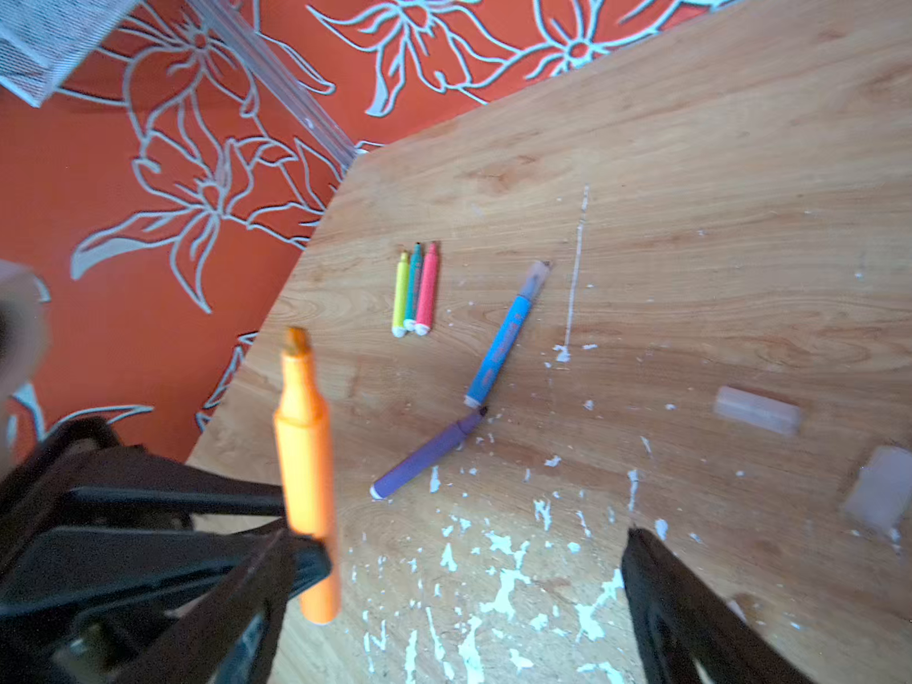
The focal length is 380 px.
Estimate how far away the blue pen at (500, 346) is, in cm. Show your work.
Physical size ≈ 13.7 cm
Edges: (470, 407), (544, 262)
Size in pixels = √((544 − 470)² + (407 − 262)²) = 163 px
Distance = focal length × physical size / size in pixels = 380 × 13.7 / 163 = 31.9 cm
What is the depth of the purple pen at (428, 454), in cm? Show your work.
Physical size ≈ 12.0 cm
Edges: (373, 496), (487, 410)
Size in pixels = √((487 − 373)² + (496 − 410)²) = 143 px
Distance = focal length × physical size / size in pixels = 380 × 12.0 / 143 = 31.9 cm
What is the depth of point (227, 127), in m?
0.660
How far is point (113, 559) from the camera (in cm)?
11.2
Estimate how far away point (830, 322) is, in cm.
21.1
